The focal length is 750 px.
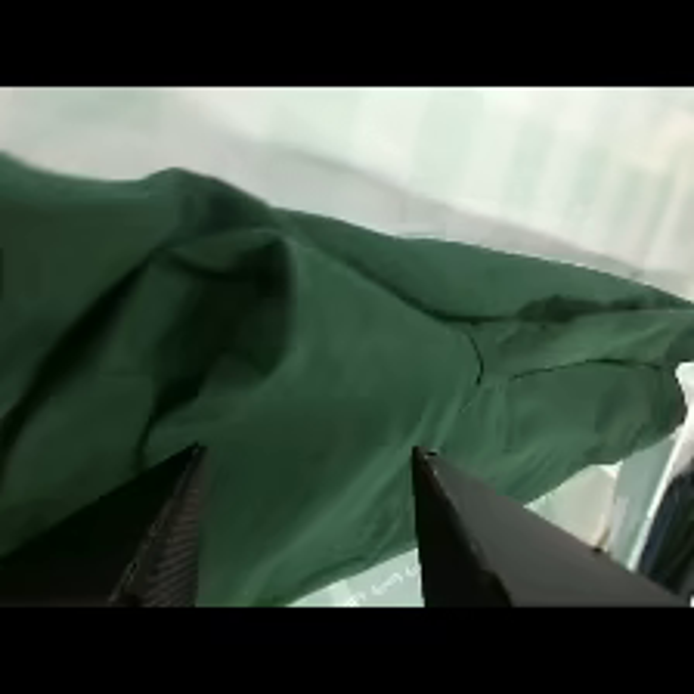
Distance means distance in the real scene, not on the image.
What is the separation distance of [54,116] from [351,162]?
11.1 centimetres

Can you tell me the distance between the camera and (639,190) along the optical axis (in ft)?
1.55

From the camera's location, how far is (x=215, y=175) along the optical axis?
215 mm

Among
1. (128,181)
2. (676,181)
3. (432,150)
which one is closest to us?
(128,181)

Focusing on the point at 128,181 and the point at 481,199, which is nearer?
the point at 128,181

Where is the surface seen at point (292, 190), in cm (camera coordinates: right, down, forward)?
(-1.0, -5.4, 24.0)

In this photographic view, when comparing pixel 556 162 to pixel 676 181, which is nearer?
pixel 556 162

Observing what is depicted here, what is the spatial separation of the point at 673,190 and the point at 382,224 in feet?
1.08

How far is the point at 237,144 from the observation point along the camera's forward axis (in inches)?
8.49

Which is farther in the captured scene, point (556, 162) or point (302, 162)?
point (556, 162)

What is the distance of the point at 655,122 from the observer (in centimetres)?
44.9

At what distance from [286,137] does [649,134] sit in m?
0.31

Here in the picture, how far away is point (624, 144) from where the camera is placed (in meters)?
0.43

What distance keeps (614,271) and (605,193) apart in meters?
0.07

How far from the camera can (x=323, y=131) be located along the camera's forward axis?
0.24 metres

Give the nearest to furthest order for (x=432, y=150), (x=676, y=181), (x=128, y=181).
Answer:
(x=128, y=181) < (x=432, y=150) < (x=676, y=181)

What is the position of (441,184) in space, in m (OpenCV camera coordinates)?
(0.048, -0.071, 0.302)

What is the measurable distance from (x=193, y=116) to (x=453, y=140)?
0.13m

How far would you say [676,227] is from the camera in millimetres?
558

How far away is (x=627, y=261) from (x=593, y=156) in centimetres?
12.5

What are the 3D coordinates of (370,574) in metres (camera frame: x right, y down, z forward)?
(0.025, 0.114, 0.392)

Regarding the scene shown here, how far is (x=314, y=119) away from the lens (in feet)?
0.77

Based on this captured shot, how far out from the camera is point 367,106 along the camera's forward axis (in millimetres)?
251
